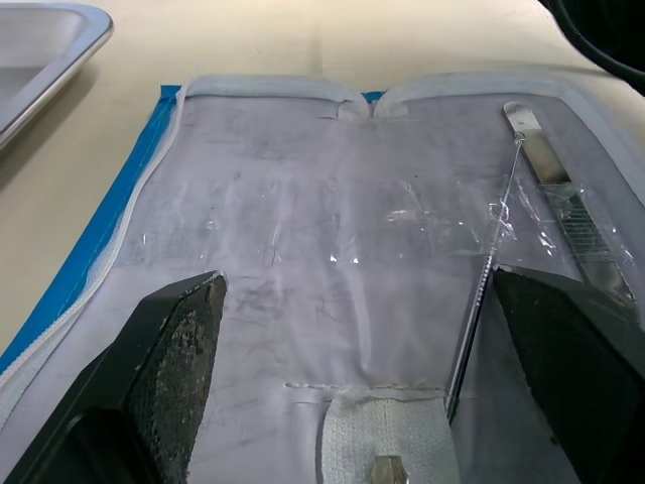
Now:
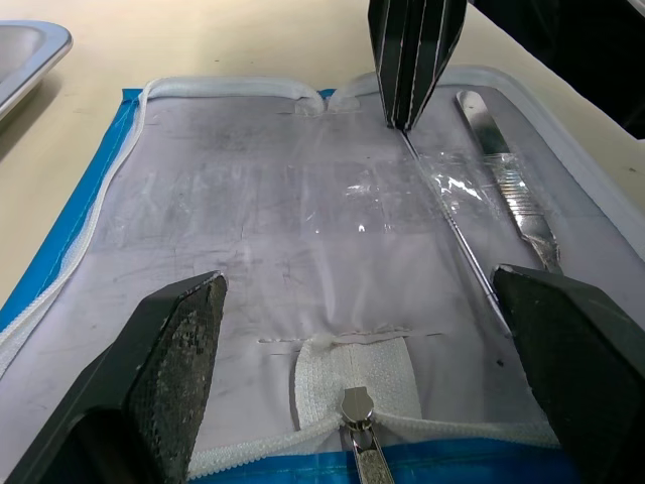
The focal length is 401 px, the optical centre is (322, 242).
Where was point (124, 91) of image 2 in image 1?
[162, 87]
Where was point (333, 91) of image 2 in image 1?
[380, 94]
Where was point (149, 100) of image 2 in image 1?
[187, 98]
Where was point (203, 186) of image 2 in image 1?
[236, 199]
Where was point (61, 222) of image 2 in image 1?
[91, 229]
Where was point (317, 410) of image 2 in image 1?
[345, 476]
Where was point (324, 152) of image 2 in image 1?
[367, 168]
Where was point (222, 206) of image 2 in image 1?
[255, 224]
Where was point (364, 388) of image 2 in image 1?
[399, 458]
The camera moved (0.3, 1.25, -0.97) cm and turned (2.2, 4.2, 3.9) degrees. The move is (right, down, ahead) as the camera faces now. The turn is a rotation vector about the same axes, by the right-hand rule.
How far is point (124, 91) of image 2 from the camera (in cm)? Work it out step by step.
Same point in image 1: (162, 87)
Lens distortion: small
Corrected for the turn = (162, 87) rotated by (-2.2, -4.2, -3.9) degrees = (119, 112)
Parallax in y = 112 - 91 = 21 px
Pixels from centre = 112 - 242 = -130 px
Depth = (focal length · move down - pixels from centre · move ahead) / parallax = (401 · 1.25 - (-130) · (-0.97)) / 21 = (501.25 - 126.1) / 21 = 375.15 / 21 = 17.9 cm
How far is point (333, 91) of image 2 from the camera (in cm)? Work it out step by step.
Same point in image 1: (380, 94)
Lens distortion: small
Corrected for the turn = (380, 94) rotated by (-2.2, -4.2, -3.9) degrees = (340, 110)
Parallax in y = 110 - 91 = 19 px
Pixels from centre = 110 - 242 = -132 px
Depth = (focal length · move down - pixels from centre · move ahead) / parallax = (401 · 1.25 - (-132) · (-0.97)) / 19 = (501.25 - 128.04) / 19 = 373.21 / 19 = 19.6 cm
